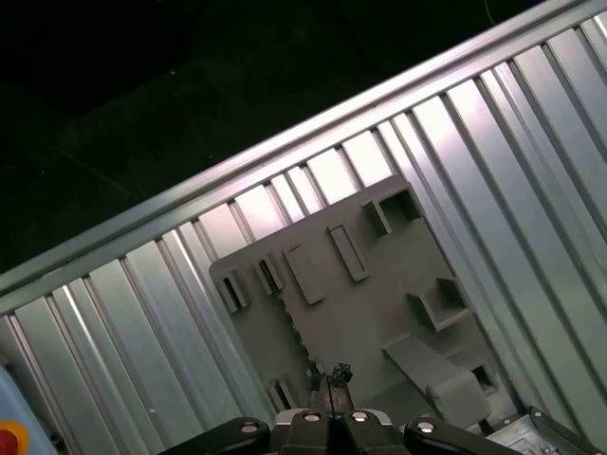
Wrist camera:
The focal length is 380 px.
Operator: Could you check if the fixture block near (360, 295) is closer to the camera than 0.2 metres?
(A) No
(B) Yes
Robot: A
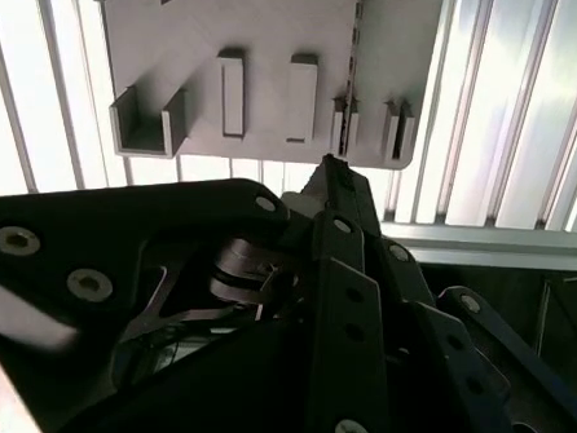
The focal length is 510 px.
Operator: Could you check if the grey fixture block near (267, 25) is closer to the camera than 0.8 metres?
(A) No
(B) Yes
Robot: B
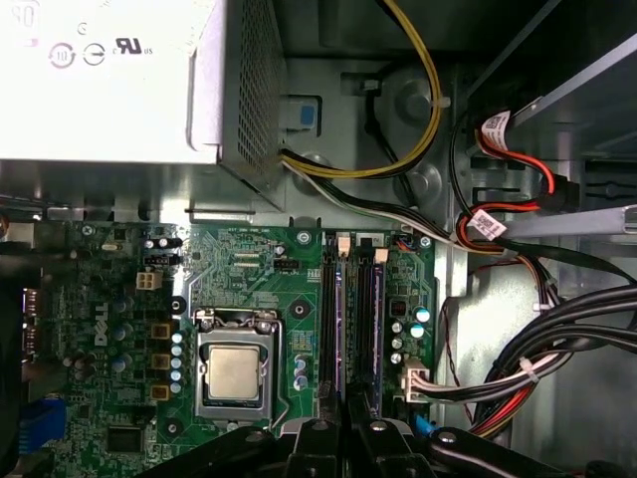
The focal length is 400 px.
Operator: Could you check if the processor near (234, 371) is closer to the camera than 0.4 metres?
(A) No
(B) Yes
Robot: B
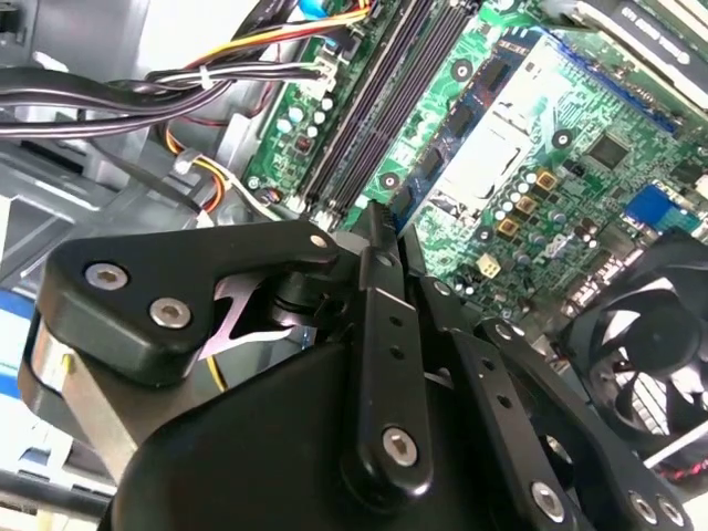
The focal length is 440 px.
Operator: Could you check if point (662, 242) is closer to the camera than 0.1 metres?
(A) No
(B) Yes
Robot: A
